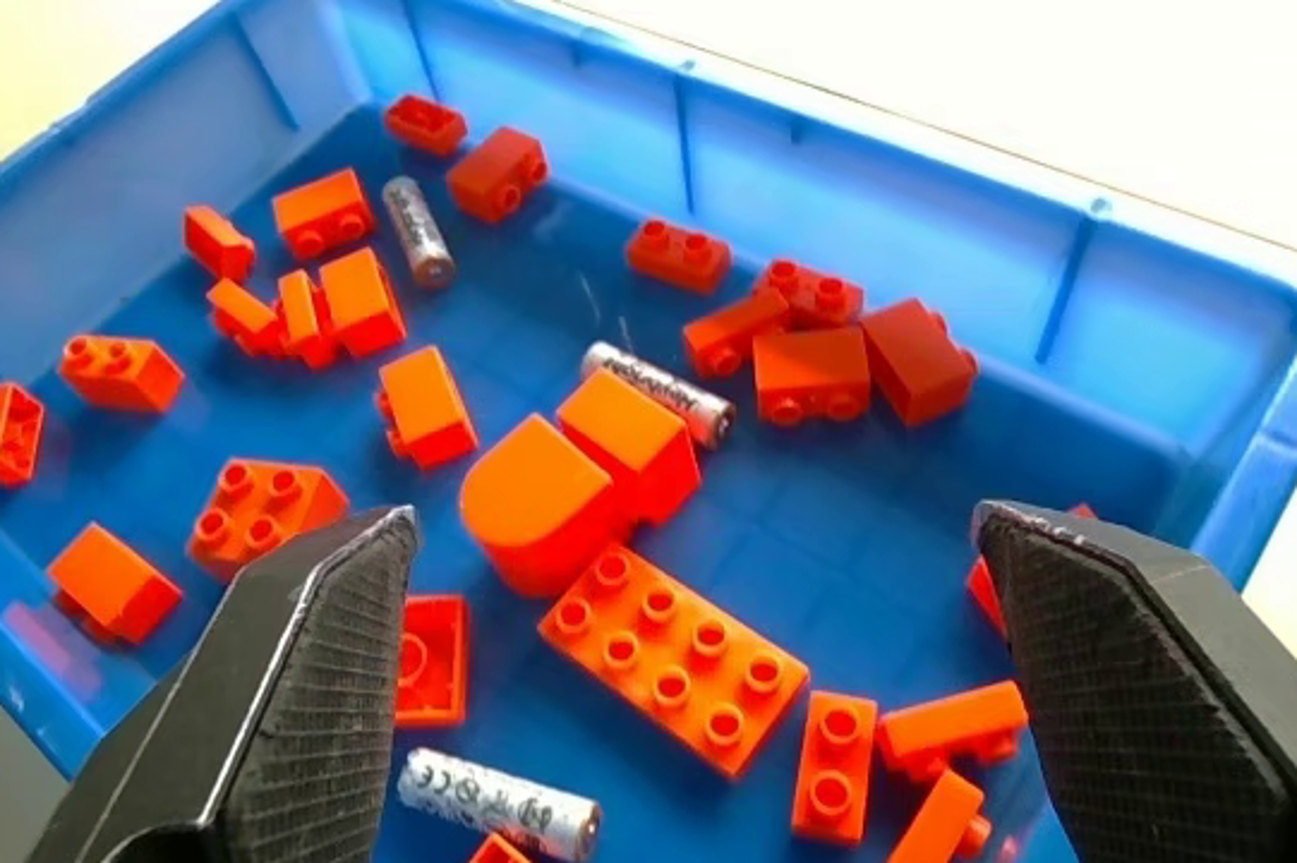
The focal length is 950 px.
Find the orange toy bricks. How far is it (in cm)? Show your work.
Pixel: (677, 655)
Endpoints: (578, 580), (773, 727)
Apparent size = sqrt((773 - 578)^2 + (727 - 580)^2) = 244 px
True size: about 6.0 cm
Depth = focal length * true size / apparent size = 950 * 6.0 / 244 = 23.4 cm
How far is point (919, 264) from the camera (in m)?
0.25
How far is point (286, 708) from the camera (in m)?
0.07
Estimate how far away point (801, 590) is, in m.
0.23
